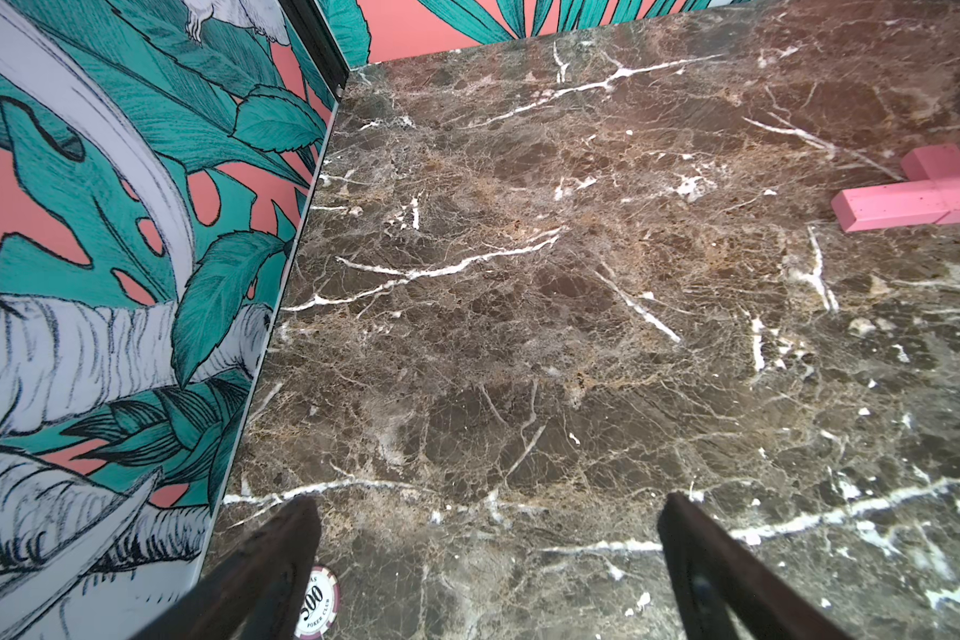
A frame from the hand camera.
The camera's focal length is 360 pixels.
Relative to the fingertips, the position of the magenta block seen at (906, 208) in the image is higher.
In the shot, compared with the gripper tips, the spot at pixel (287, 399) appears higher.
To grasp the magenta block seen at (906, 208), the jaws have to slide right.
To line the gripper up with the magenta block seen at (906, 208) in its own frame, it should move 12.5 in right and 1.1 in up.
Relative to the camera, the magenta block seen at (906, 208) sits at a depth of 10.8 in.
